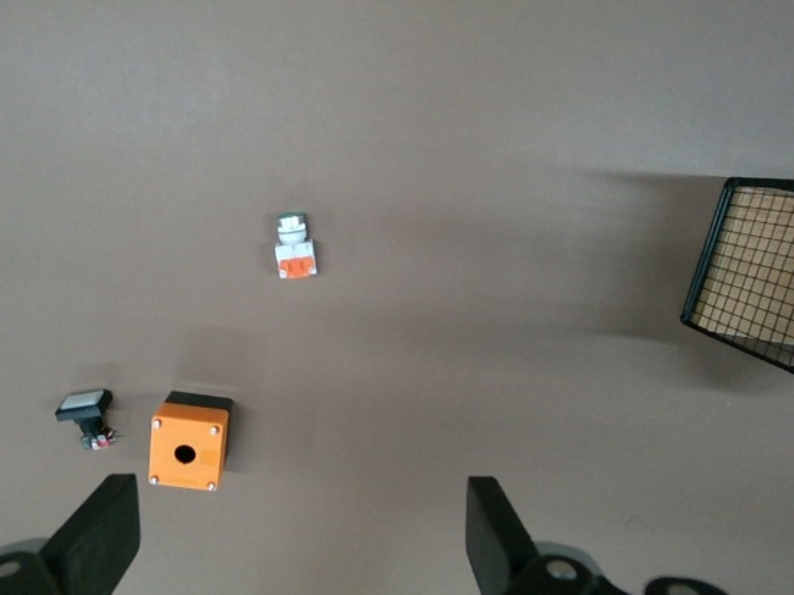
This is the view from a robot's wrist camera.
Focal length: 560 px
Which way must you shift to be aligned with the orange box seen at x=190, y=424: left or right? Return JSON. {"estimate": "left"}
